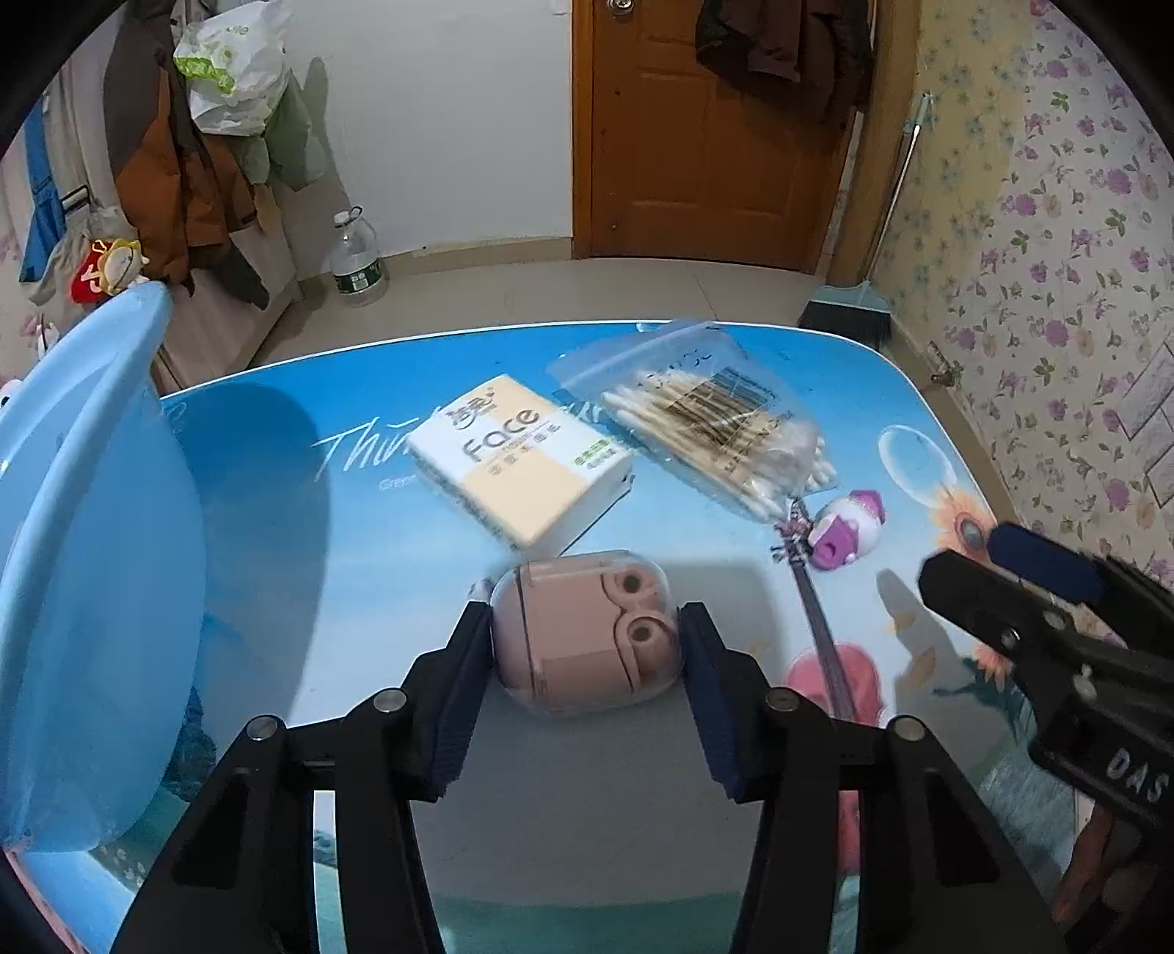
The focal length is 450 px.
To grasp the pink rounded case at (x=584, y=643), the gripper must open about 4.4 centimetres.
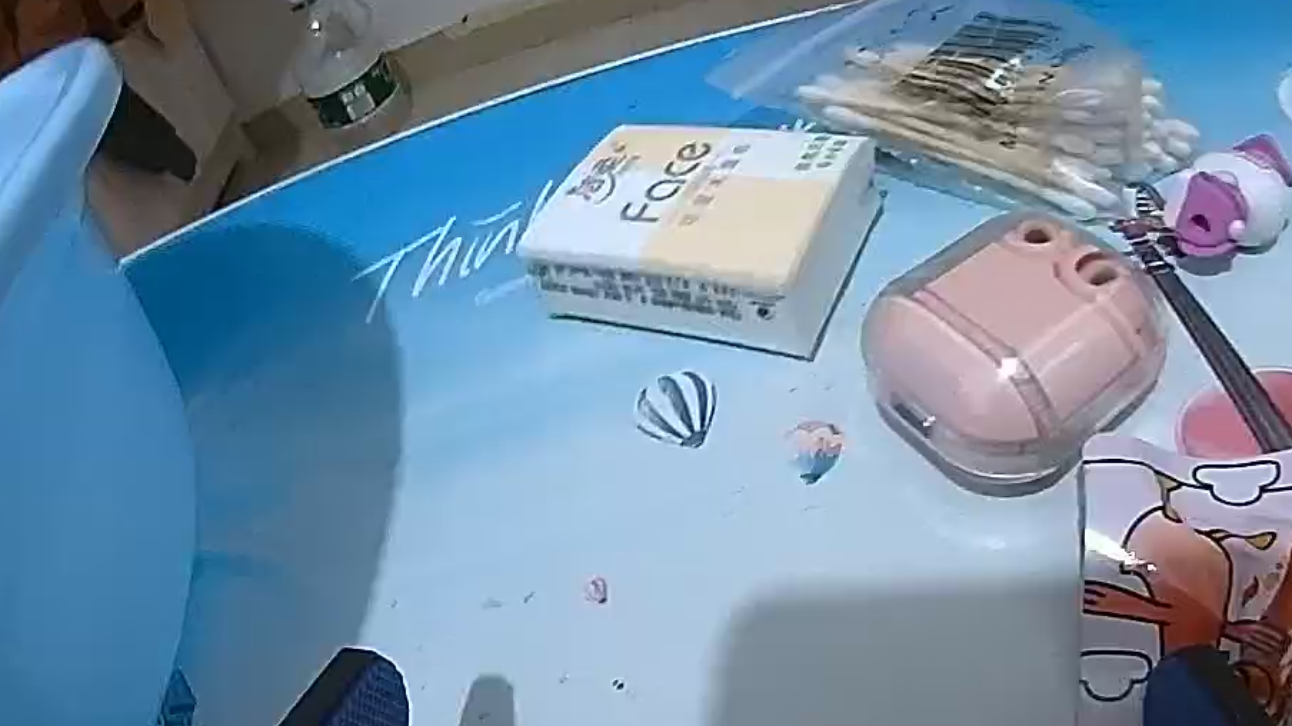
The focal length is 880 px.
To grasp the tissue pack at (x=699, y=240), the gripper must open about 6.9 centimetres.
